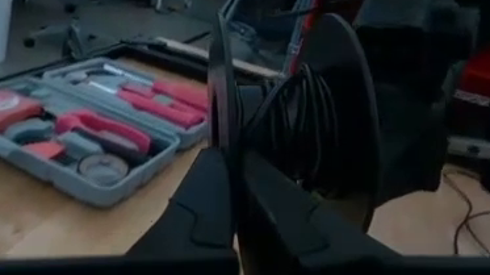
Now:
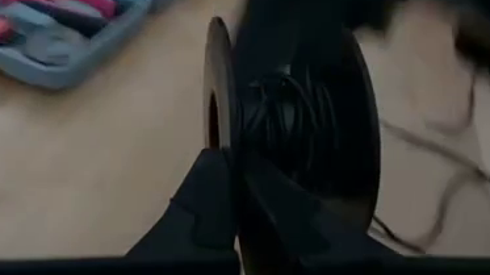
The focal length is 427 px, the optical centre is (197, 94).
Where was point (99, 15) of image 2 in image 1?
[137, 148]
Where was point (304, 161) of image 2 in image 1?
moved
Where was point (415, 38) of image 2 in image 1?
hidden
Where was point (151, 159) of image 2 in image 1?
hidden
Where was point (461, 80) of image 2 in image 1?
[445, 233]
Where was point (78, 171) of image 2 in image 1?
out of view
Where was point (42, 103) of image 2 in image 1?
[87, 216]
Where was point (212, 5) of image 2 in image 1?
hidden
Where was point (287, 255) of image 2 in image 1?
on the gripper
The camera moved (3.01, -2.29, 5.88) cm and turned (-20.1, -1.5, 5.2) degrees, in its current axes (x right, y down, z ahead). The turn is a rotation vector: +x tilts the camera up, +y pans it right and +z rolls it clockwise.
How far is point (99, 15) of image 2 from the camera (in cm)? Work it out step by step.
In image 1: (137, 148)
Lens distortion: small
With the camera's turn undone = (137, 148) rotated by (20.1, 1.5, -5.2) degrees = (146, 1)
Disparity in x = 146 − 99 = 47 px
Pixels from centre = 146 − 197 = -51 px
Depth = (focal length × move right − pixels from centre × move ahead) / disparity = (427 × 3.01 − (-51) × 5.88) / 47 = (1285.27 − (-299.88)) / 47 = 1585.15 / 47 = 33.7 cm
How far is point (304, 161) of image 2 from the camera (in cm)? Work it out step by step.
In image 1: it moved, so can't triangulate
Depth by eye ≈ 12.5 cm
